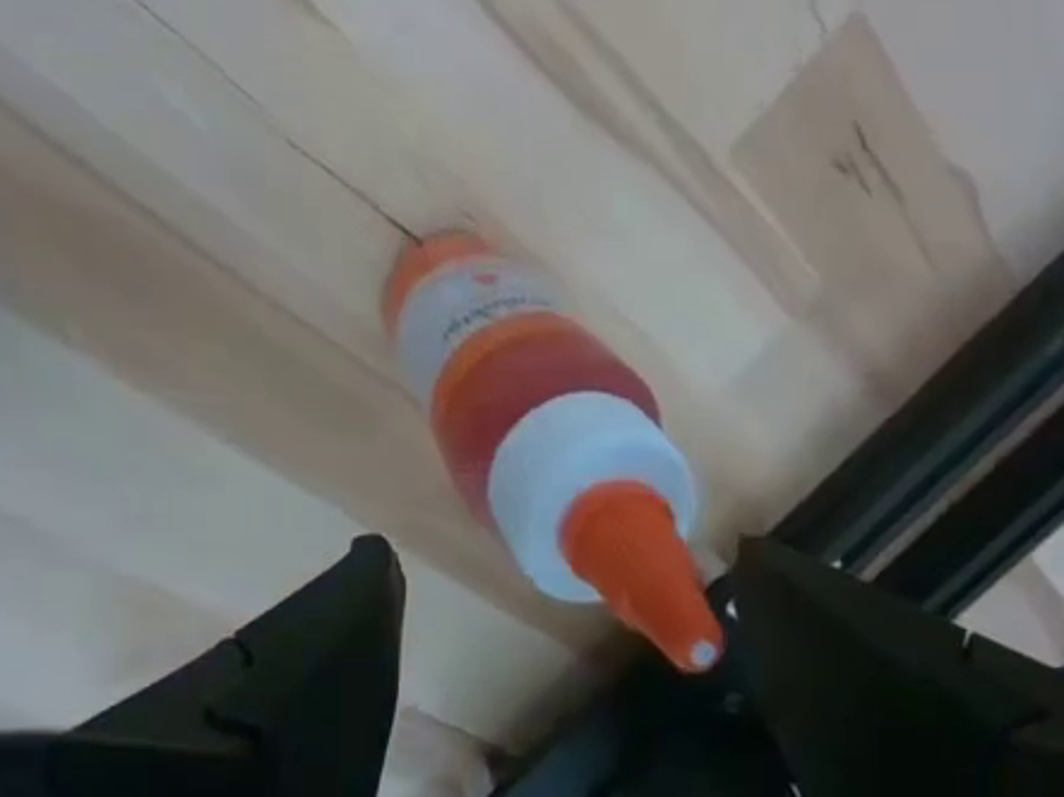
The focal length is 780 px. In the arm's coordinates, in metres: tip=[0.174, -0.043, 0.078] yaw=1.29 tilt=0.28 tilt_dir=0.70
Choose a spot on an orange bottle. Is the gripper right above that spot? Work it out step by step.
Orange bottle: pixel (544, 440)
Spot straight below the gripper: (573, 563)
Error right in the image ≈ -0.003 m
Error up in the image ≈ 0.017 m
Image right, in the arm's axes = (cos(yaw), sin(yaw)) = (cos(1.29), sin(1.29)) = (0.277, 0.961)
Image up, in the arm's axes = (-sin(yaw), cos(yaw)) = (-0.961, 0.277)
Move = error right · image right + error up · image up = -0.003 · (0.277, 0.961) + 0.017 · (-0.961, 0.277) = (-0.017, 0.002) m
New position = tip + move = (0.174, -0.043) + (-0.017, 0.002) = (0.157, -0.041) m
Length of the move = √((-0.017)² + 0.002²) = 0.017 m
Lined up (within 0.02 m)? 0.017 < 0.02, so yes
